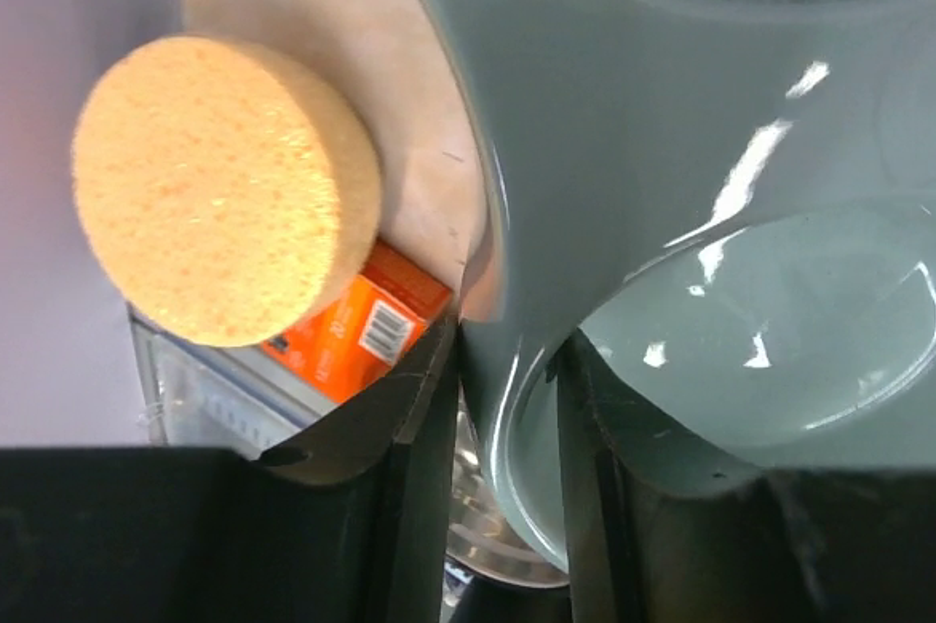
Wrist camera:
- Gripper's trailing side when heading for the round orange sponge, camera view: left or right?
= right
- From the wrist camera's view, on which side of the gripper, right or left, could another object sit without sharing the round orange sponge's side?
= right
